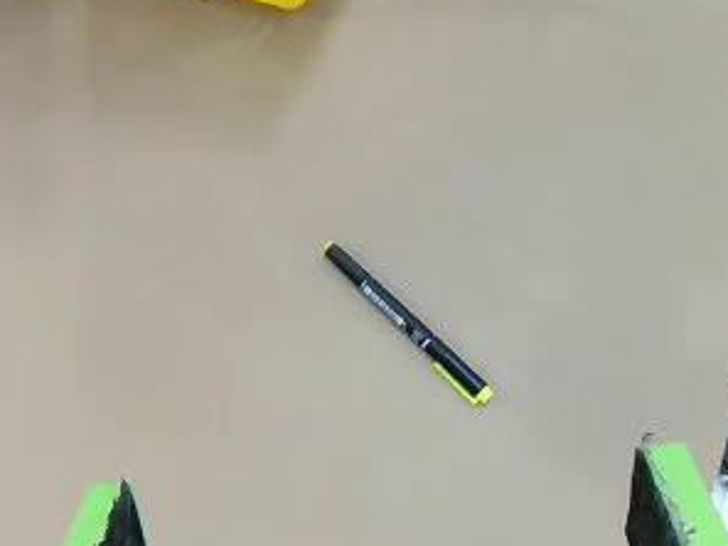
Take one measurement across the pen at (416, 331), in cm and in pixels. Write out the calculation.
Real size: about 13.2 cm
Endpoints: (328, 244), (485, 400)
Apparent size = sqrt((485 - 328)^2 + (400 - 244)^2) = 221 px
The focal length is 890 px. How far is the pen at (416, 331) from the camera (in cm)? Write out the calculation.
Distance from the camera = focal length * real size / apparent size = 890 * 13.2 / 221 = 53.2 cm
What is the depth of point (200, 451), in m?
0.496
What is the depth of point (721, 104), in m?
0.565
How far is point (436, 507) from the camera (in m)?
0.472
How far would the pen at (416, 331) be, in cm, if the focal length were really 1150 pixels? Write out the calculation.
Distance from the camera = focal length * real size / apparent size = 1150 * 13.2 / 221 = 68.7 cm
